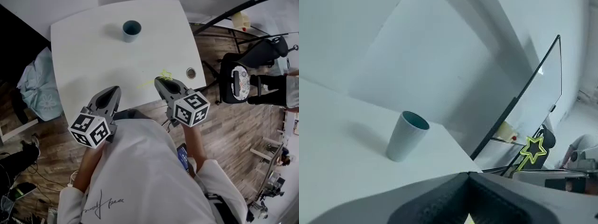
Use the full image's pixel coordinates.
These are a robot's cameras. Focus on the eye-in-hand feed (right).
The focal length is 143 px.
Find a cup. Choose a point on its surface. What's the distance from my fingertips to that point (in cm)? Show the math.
Where the fingertips would meet: at (474, 169), depth ≈ 11.0 cm
Cup: at (408, 136), depth ≈ 31.5 cm
Forward = object depth - fingertip depth = 31.5 - 11.0 = 20.5 cm
Right of the fingertips ≈ -13.9 cm
Down from the fingertips ≈ 2.1 cm
Distance = sqrt(forward^2 + right^2 + down^2) = sqrt(20.5^2 + (-13.9)^2 + 2.1^2) = 24.9 cm
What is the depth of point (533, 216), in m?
0.051
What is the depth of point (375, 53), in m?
0.568
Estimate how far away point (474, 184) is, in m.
0.095
